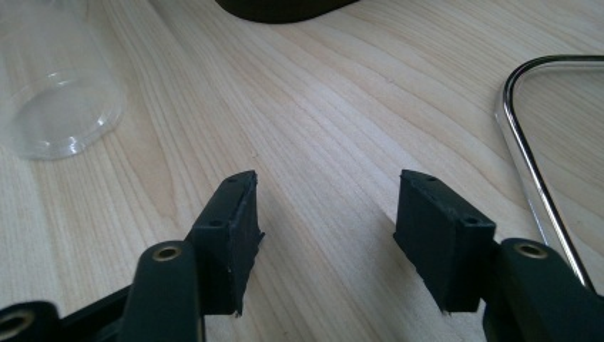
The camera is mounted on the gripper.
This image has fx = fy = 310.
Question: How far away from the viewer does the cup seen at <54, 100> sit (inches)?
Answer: 5.5 inches

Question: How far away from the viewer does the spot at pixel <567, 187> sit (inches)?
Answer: 4.6 inches

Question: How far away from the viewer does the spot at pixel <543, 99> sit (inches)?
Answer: 5.5 inches

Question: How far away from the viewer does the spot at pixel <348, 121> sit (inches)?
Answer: 5.3 inches

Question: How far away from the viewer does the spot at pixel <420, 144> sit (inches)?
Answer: 5.0 inches

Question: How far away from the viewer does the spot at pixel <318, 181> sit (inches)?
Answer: 4.6 inches

